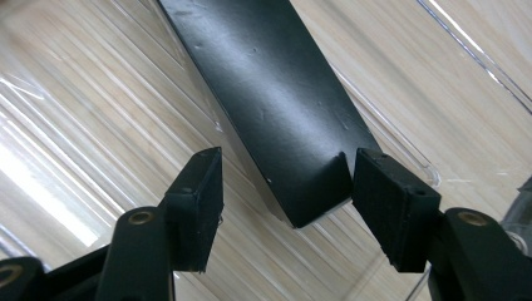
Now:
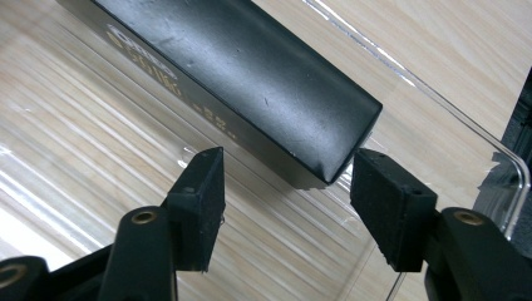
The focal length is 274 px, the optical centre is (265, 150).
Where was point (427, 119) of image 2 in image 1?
[471, 115]
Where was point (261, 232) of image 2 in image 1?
hidden
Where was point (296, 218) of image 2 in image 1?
hidden
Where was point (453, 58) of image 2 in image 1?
[510, 53]
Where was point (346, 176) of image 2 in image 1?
hidden
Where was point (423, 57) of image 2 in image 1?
[477, 48]
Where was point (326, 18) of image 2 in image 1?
out of view
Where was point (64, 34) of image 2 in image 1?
out of view
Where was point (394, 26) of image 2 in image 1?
[451, 12]
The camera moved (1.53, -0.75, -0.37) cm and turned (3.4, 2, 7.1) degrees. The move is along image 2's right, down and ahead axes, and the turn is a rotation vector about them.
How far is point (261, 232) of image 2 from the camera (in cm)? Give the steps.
Match in image 1: hidden, so can't triangulate
Depth ≈ 16.4 cm
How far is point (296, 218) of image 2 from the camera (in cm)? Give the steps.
Match in image 1: hidden, so can't triangulate
Depth ≈ 16.9 cm
